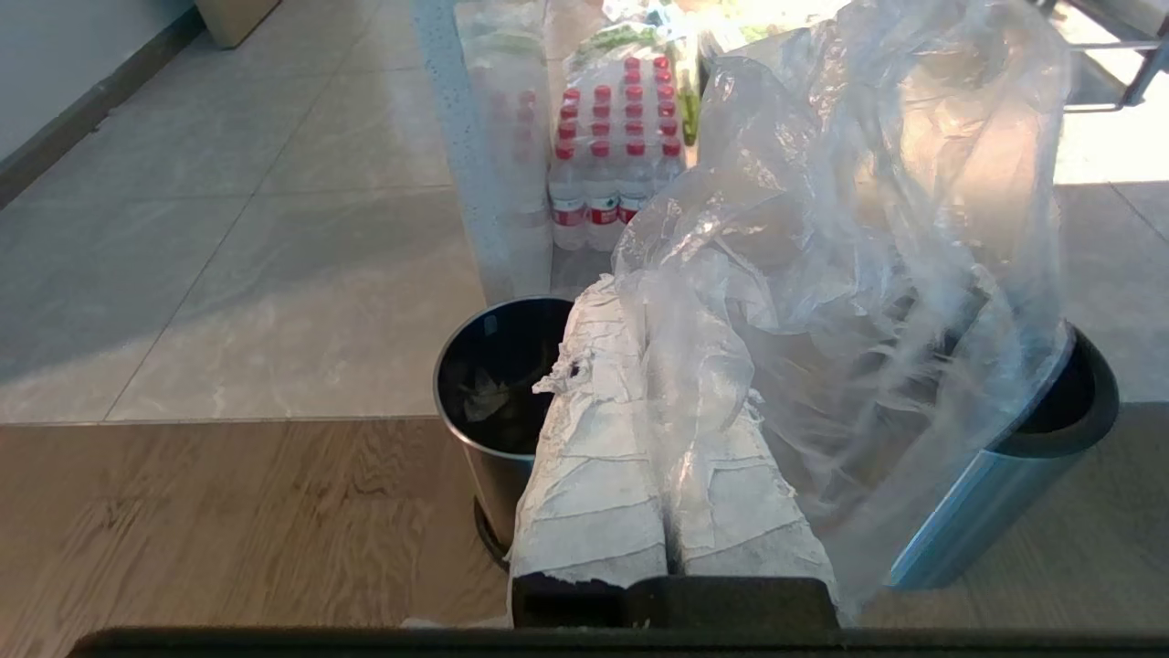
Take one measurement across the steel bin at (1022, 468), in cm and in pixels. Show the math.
Real span ≈ 31.6 cm
Endpoints: (932, 588), (1105, 359)
Apparent span = sqrt((1105 - 932)^2 + (588 - 359)^2) = 287 px
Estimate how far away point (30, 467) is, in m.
0.878
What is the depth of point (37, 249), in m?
1.239
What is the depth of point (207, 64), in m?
1.825
